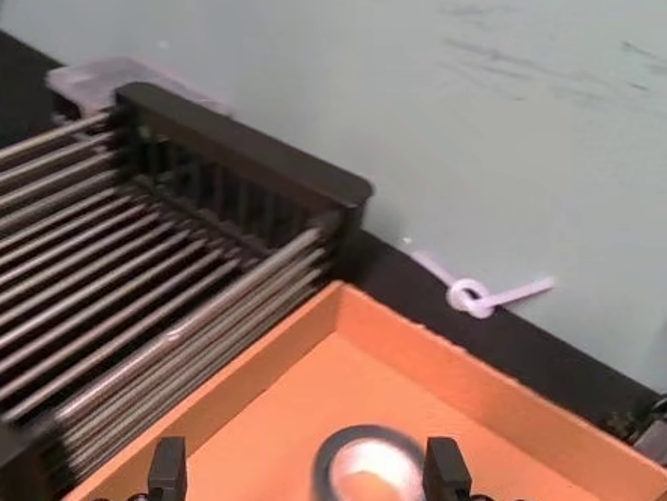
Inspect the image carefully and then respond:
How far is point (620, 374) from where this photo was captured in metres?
0.38

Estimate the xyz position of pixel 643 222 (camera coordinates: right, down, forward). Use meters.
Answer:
(0.170, -0.015, 0.341)

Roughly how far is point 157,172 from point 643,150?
32.6 cm

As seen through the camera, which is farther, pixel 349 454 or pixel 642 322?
pixel 642 322

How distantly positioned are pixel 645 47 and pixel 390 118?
6.39 inches

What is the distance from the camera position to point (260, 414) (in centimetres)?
32.6

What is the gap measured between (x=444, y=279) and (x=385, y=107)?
129 mm

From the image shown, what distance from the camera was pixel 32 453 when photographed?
20.2 cm

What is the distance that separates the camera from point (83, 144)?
42.1 cm

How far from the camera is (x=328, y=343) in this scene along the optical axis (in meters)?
0.38

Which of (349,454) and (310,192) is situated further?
(310,192)

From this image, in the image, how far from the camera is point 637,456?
29.0cm

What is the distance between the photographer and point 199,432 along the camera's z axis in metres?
0.29

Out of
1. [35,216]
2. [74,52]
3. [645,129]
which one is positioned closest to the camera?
[645,129]

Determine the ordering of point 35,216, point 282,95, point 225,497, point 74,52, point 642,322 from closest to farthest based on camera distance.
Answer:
point 225,497 < point 642,322 < point 35,216 < point 282,95 < point 74,52

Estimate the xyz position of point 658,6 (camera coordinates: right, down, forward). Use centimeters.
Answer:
(15.2, -11.5, 29.6)

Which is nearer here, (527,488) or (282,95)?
(527,488)

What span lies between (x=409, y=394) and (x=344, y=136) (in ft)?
0.67

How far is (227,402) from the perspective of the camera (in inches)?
11.99

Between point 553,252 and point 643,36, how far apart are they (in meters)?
0.13

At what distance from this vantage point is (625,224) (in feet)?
1.14

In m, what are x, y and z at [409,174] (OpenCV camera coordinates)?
(0.053, -0.054, 0.432)

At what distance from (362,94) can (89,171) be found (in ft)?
0.68
